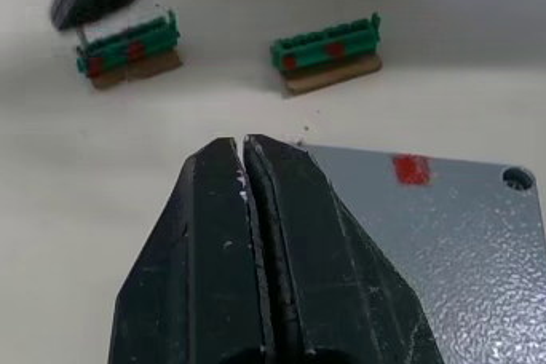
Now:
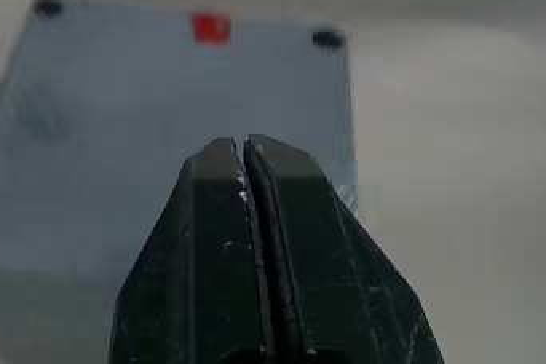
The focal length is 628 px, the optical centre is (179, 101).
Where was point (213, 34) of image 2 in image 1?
[413, 175]
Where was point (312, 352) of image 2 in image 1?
on the gripper
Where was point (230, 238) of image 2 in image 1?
on the gripper
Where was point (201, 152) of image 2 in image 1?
on the gripper
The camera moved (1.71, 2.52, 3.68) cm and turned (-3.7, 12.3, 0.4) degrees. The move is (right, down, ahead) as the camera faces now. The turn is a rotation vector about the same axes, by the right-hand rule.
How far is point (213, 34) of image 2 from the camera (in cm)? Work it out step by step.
Same point in image 1: (413, 175)
Lens distortion: small
Without the rotation = (413, 175) rotated by (3.7, -12.3, -0.4) degrees = (268, 130)
Shift in y = 130 - 34 = 96 px
Pixels from centre = 130 - 101 = 29 px
Depth = (focal length * move down - pixels from centre * move ahead) / shift = (628 * 2.52 - 29 * 3.68) / 96 = (1582.56 - 106.72) / 96 = 1475.84 / 96 = 15.4 cm
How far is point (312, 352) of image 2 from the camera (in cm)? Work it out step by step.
Same point in image 1: it moves with the camera, so can't triangulate
Depth by eye ≈ 5.6 cm
